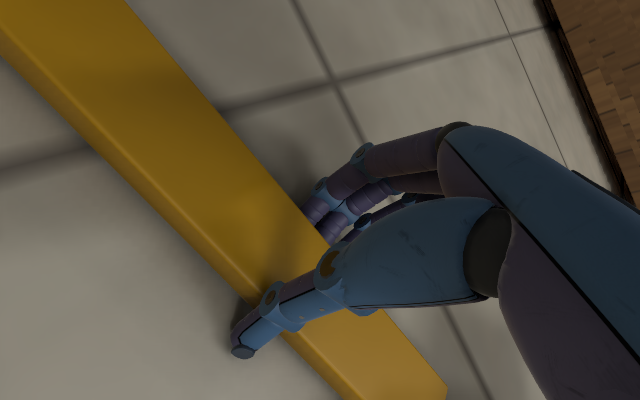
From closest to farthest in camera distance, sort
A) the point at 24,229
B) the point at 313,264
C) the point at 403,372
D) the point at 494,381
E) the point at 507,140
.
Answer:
the point at 507,140 < the point at 24,229 < the point at 313,264 < the point at 403,372 < the point at 494,381

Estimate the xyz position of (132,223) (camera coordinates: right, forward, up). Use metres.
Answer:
(-0.081, 0.148, -0.010)

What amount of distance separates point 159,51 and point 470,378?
0.32m

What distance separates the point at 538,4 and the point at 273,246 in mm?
1225

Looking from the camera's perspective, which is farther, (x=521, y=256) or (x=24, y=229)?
(x=24, y=229)

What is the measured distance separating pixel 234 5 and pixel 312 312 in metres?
0.20

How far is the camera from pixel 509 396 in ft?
1.04

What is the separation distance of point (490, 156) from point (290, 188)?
0.13 m

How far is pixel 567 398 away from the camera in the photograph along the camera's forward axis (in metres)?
0.06

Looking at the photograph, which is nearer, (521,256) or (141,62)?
(521,256)

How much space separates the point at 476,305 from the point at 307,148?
0.738 feet

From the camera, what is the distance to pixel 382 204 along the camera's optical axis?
0.875 feet

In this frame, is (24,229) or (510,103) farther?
(510,103)

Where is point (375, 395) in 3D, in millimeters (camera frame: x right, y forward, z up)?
(30, 186, -106)

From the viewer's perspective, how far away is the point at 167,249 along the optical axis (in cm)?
15.4

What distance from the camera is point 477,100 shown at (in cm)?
46.4

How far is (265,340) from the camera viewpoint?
153 millimetres

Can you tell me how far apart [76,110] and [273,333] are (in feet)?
0.39

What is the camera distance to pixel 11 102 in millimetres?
131

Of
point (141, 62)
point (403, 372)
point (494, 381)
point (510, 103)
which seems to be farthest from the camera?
point (510, 103)

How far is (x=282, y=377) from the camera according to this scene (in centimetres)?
17.5

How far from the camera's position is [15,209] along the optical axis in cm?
12.4

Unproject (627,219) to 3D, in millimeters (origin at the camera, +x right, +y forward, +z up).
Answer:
(60, 67, -4)
